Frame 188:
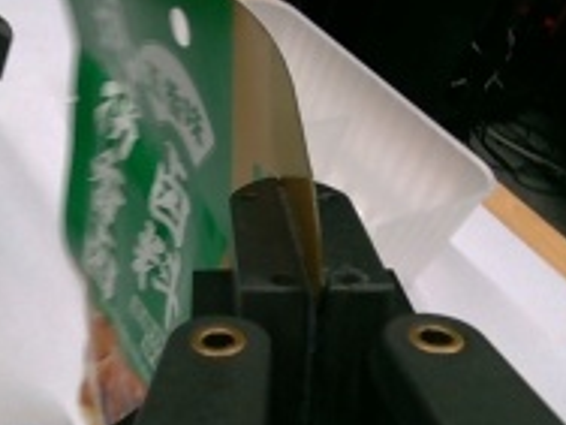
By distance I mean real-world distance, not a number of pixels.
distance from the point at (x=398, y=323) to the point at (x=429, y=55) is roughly 185 centimetres
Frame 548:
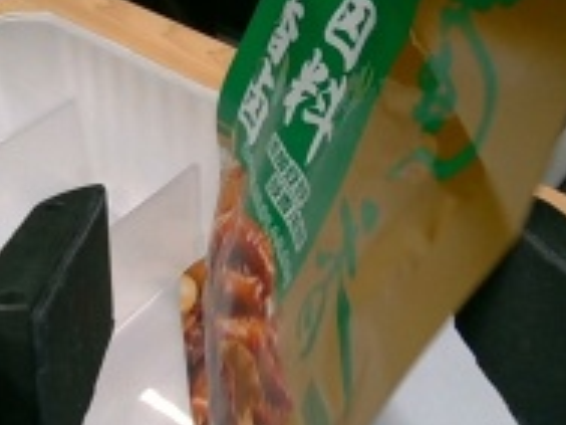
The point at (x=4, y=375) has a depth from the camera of 7 centimetres.
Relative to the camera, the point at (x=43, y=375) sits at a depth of 7 centimetres.
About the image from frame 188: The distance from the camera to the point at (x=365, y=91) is 45 centimetres.
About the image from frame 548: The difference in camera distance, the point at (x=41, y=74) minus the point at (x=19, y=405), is 23 centimetres.
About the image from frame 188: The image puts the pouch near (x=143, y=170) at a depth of 16 centimetres.
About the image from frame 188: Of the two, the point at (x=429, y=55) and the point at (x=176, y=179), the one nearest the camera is the point at (x=176, y=179).
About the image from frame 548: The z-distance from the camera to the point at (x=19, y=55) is 29 centimetres.
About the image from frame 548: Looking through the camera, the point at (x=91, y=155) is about 32 centimetres away.
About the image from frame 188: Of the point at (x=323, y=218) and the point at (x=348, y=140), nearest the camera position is the point at (x=323, y=218).
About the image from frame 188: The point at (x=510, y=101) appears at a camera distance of 218 centimetres.
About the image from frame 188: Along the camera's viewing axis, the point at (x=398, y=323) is 7 centimetres out.
